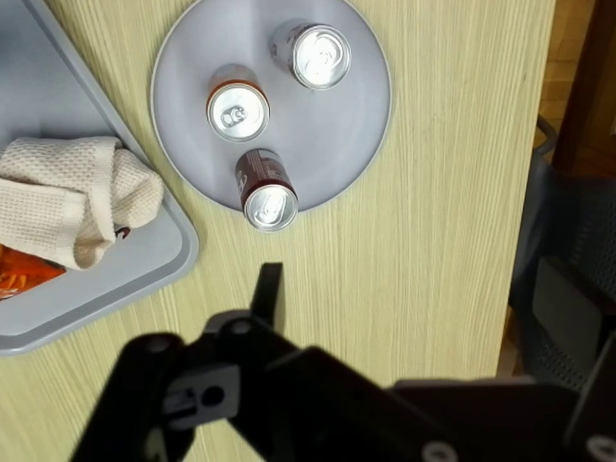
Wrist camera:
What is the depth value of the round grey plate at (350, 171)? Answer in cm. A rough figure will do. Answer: The depth of the round grey plate at (350, 171) is 58 centimetres.
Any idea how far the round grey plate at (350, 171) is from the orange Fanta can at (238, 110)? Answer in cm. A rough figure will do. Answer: The round grey plate at (350, 171) and the orange Fanta can at (238, 110) are 20 centimetres apart.
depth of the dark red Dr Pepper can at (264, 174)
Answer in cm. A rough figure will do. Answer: From where the picture was taken, the dark red Dr Pepper can at (264, 174) is about 48 centimetres away.
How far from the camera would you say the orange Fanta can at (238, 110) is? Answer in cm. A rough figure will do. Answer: The distance from the camera to the orange Fanta can at (238, 110) is 42 centimetres.
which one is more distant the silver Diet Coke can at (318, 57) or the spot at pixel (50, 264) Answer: Between the silver Diet Coke can at (318, 57) and the spot at pixel (50, 264), the more distant from the lens is the spot at pixel (50, 264).
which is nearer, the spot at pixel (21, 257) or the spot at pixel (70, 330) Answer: In the comparison between the spot at pixel (21, 257) and the spot at pixel (70, 330), the closer to the camera is the spot at pixel (21, 257).
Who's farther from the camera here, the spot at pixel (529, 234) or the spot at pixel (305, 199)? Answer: Comparing how far the spot at pixel (529, 234) and the spot at pixel (305, 199) are from the camera, the farther is the spot at pixel (529, 234).
